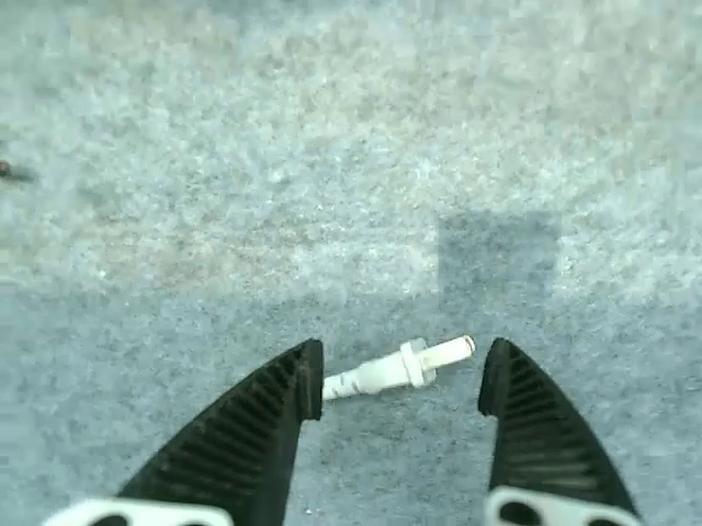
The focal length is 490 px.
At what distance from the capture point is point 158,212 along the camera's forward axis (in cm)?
15.9

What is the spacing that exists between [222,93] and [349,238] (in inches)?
2.27

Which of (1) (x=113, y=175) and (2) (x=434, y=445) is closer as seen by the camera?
(1) (x=113, y=175)

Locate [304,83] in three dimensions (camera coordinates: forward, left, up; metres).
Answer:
(0.142, 0.018, 0.052)

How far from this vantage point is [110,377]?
0.606 ft

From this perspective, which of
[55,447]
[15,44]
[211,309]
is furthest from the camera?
[55,447]

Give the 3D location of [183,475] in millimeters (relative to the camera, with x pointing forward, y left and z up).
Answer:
(78, 29, -33)

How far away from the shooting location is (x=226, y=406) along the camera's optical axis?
94 millimetres

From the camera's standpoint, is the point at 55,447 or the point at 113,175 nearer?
the point at 113,175

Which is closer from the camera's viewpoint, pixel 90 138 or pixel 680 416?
pixel 90 138

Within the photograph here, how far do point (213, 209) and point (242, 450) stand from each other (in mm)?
93

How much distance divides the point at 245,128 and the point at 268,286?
0.053 m

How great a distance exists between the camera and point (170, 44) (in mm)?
139

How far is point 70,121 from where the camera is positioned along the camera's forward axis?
14.8 centimetres

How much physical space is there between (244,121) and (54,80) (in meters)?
0.055

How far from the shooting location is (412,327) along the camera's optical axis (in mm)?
175

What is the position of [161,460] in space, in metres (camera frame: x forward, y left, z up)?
(0.082, 0.034, -0.032)

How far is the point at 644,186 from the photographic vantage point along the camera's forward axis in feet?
0.504

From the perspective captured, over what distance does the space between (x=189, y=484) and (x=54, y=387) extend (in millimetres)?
143

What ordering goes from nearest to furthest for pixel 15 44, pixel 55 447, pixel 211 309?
pixel 15 44 < pixel 211 309 < pixel 55 447

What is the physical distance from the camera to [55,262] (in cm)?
16.7

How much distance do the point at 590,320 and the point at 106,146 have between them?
0.168 metres

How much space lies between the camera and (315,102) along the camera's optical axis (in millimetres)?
144
